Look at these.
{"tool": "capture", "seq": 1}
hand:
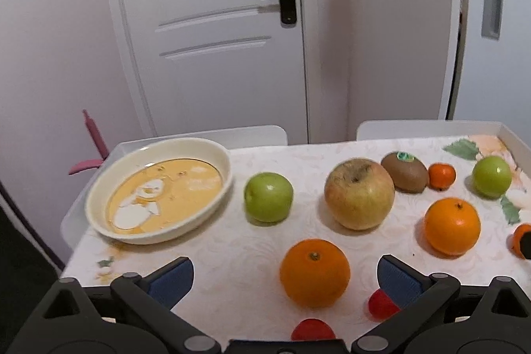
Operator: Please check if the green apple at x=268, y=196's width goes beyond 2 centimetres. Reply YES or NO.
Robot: YES.
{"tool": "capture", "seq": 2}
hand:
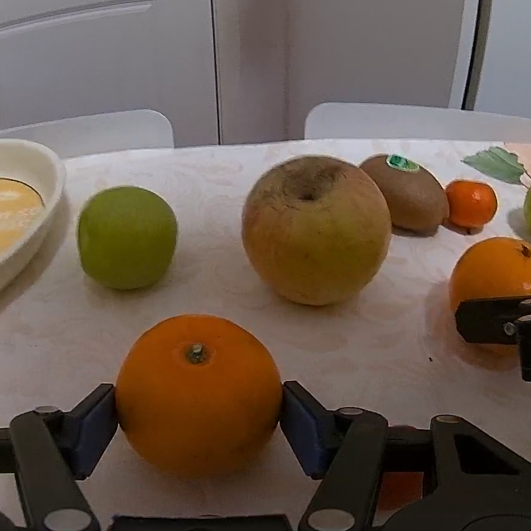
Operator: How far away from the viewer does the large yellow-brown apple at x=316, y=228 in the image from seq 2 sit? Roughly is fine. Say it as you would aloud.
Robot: Eighteen centimetres.
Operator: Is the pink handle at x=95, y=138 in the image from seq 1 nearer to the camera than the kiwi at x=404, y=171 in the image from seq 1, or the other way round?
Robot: The kiwi.
